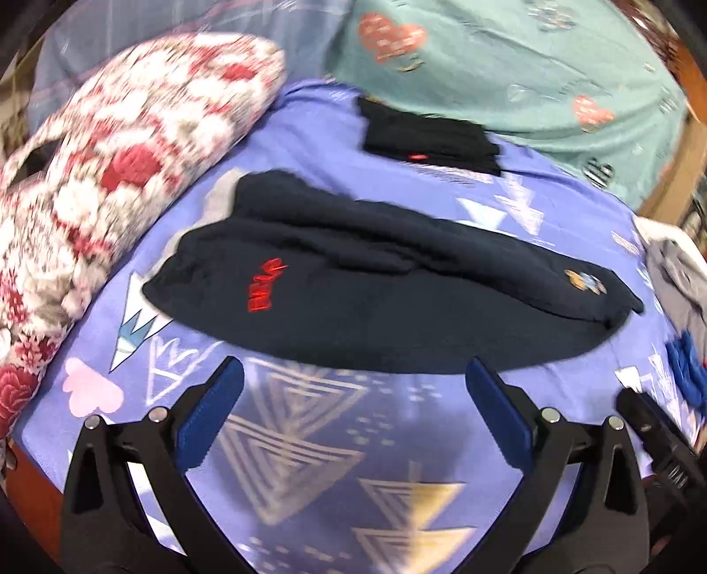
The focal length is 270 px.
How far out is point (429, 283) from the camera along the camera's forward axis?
0.26 metres

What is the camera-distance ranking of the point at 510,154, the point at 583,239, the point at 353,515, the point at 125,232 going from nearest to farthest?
the point at 353,515 < the point at 125,232 < the point at 583,239 < the point at 510,154

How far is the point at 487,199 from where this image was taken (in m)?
0.39

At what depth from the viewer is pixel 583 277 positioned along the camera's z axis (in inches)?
12.10

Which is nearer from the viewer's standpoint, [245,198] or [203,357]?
[203,357]

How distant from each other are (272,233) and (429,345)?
0.17m

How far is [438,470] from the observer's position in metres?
0.15

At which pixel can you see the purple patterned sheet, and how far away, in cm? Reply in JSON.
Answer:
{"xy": [309, 441], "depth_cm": 15.4}

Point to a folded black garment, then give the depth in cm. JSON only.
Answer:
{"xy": [429, 137], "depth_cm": 40.9}

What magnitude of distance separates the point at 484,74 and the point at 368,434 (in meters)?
0.72

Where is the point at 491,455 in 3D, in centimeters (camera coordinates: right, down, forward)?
(10.5, 13.1, 15.4)

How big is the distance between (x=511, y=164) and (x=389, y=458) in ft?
1.92

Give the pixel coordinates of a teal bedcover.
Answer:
(530, 75)

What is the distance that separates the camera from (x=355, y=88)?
0.51m

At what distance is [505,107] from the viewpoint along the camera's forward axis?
1.632 ft

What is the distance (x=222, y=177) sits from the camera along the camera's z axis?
0.925 feet

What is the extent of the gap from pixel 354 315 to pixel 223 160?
1.124 feet

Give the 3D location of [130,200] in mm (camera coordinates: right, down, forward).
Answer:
(-230, -84, 202)

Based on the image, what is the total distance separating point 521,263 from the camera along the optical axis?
0.26 meters

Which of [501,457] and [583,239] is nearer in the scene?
[501,457]
